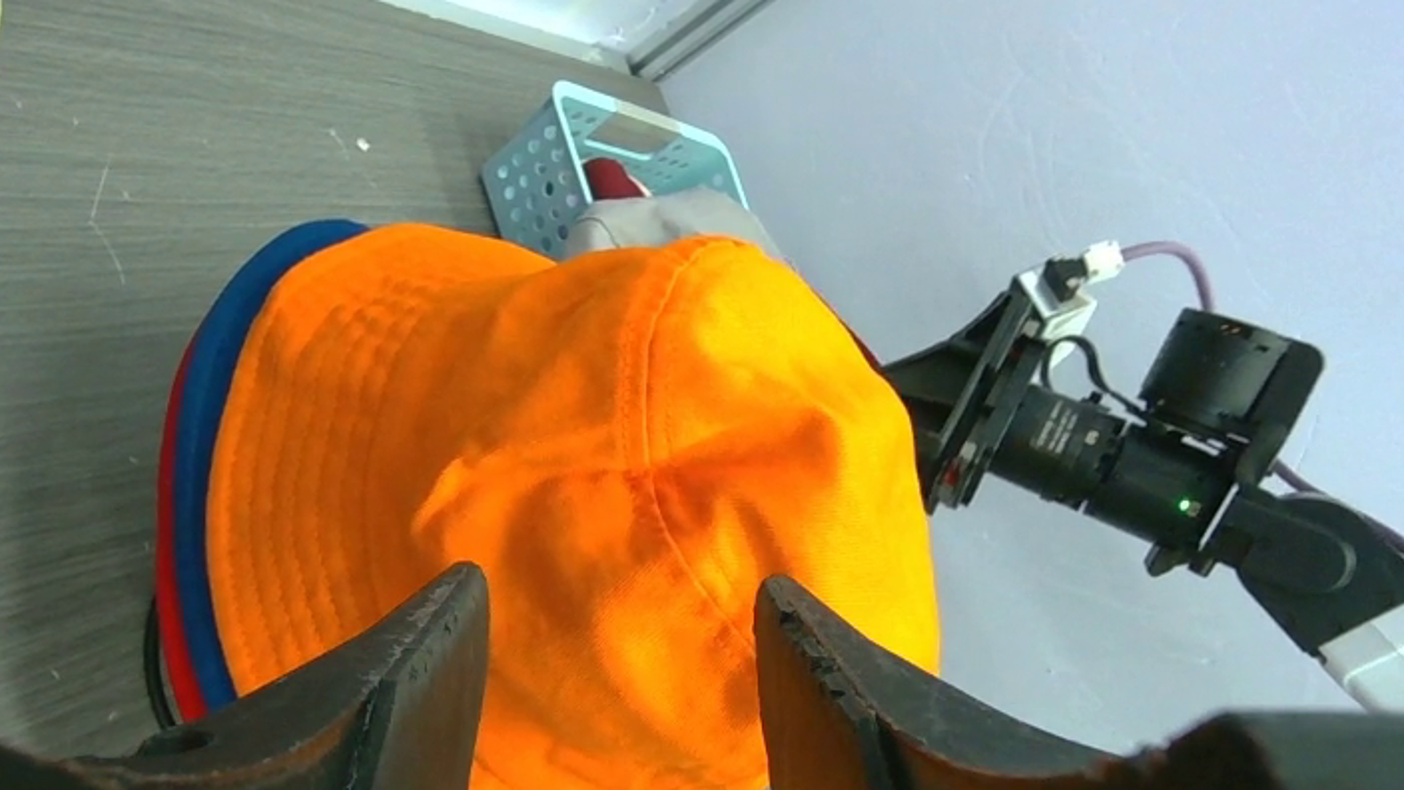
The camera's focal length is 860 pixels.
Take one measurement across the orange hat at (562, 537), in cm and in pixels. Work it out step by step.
Real size ≈ 20.4 cm
Edges: (337, 246), (757, 789)
Size in pixels = sqrt((757 - 337)^2 + (789 - 246)^2) = 686 px
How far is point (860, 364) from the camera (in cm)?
24.2
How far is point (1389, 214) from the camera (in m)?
0.568
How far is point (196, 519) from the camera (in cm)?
24.4
